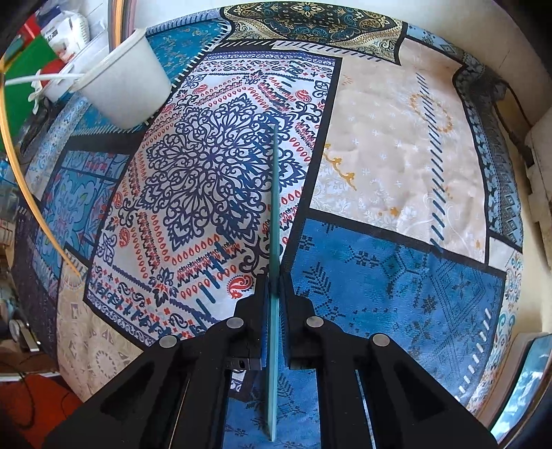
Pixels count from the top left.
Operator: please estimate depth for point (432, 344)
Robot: Approximately 10.3 cm.
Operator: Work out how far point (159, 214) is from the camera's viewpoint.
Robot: Approximately 15.1 cm.
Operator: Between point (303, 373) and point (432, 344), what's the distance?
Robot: Approximately 9.6 cm.
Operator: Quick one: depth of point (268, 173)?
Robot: Approximately 14.8 cm.
